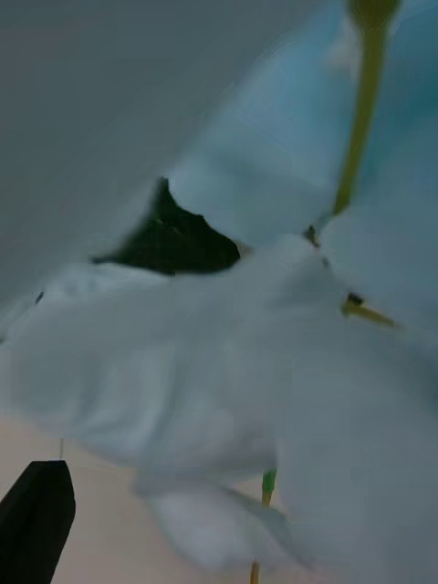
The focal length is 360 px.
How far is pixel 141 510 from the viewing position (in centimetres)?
15.5

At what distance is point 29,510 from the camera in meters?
0.081

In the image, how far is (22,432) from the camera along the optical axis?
16.3cm

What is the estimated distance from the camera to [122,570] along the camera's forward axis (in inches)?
6.43

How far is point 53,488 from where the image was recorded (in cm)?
8.7

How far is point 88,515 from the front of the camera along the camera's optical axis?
0.532 ft

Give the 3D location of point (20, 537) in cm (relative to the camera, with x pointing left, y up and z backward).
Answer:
(4.2, -5.3, -7.6)

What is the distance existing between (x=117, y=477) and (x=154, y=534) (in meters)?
0.030

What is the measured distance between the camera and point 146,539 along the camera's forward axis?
15.7cm

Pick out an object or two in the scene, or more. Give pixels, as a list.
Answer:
- pale petals [229,366]

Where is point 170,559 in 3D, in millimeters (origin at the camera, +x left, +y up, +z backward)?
(19, -117, -156)

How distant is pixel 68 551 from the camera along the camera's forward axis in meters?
0.169
